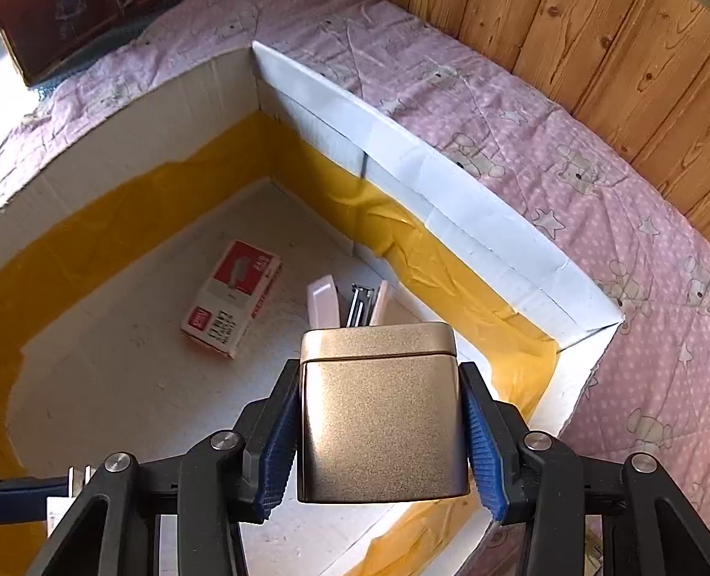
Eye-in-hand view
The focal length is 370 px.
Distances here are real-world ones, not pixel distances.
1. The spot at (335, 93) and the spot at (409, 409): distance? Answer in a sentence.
The distance is about 5.1 inches.
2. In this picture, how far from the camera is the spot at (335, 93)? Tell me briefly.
Estimated at 5.8 inches.
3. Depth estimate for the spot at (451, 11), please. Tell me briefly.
Approximately 14.6 inches.
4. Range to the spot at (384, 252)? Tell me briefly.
8.4 inches or so.
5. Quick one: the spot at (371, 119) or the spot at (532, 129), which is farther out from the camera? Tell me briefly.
Probably the spot at (532, 129).
